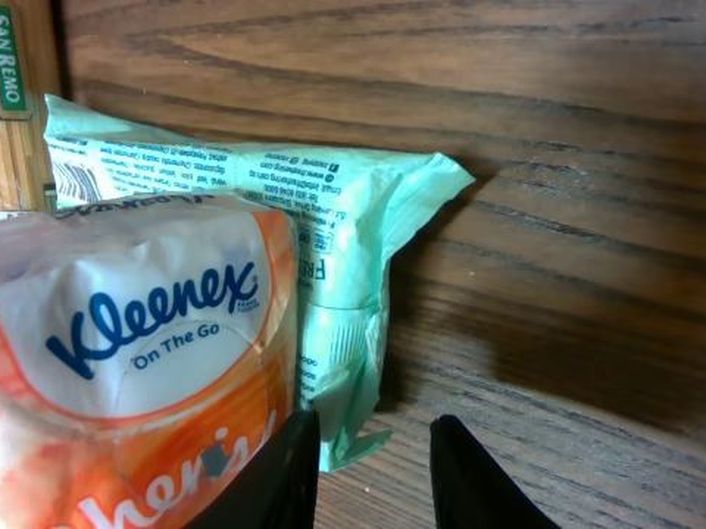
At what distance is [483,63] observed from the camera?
3.61 inches

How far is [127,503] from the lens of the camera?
7.1cm

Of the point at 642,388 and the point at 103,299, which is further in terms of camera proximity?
the point at 642,388

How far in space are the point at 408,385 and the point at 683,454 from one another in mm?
59

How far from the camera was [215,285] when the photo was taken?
0.07 m

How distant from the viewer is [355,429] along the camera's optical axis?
10.2 centimetres

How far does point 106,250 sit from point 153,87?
0.09 meters

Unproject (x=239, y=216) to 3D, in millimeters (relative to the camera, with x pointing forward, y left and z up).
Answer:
(78, 18, 8)

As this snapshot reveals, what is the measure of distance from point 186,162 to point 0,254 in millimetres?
47

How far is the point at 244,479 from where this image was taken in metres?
0.07

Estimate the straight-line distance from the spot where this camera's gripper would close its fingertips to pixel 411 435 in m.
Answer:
0.03

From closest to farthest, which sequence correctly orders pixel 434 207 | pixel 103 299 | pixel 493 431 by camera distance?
1. pixel 103 299
2. pixel 434 207
3. pixel 493 431

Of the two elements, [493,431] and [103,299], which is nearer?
[103,299]

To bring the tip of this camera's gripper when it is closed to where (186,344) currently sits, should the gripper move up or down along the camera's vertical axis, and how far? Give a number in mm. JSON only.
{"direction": "up", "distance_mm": 22}

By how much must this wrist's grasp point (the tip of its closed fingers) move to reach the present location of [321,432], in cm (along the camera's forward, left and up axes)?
(0.4, 1.1, 0.0)

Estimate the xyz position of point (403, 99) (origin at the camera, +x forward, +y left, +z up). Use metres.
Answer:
(0.101, -0.011, 0.035)

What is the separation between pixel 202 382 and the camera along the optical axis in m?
0.08

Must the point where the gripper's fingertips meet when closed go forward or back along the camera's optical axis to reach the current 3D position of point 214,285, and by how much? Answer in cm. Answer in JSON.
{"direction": "back", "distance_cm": 2.0}

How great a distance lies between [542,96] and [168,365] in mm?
80

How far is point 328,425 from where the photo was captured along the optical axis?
9.9 cm

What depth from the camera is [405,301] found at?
0.11 metres

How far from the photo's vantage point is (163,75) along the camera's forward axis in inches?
5.32

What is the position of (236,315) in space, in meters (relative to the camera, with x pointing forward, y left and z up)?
(0.078, 0.019, -0.008)

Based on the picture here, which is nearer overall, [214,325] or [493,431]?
[214,325]

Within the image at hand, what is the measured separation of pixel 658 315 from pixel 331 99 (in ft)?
0.27

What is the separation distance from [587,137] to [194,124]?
3.95 inches

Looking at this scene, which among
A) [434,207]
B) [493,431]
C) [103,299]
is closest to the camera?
[103,299]
